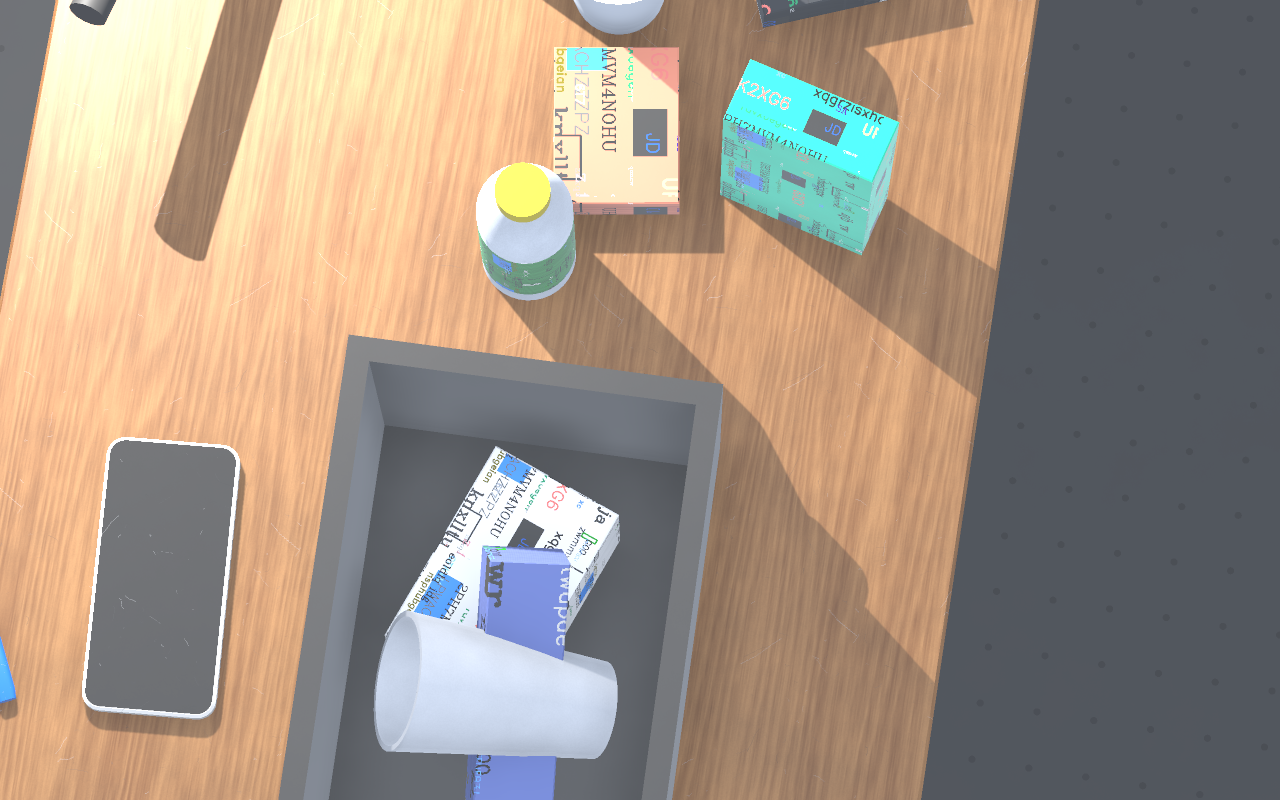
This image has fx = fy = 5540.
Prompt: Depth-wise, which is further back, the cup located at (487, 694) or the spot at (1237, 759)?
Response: spot at (1237, 759)

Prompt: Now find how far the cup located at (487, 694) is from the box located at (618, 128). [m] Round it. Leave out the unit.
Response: 0.4

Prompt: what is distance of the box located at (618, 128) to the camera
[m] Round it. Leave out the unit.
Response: 3.1

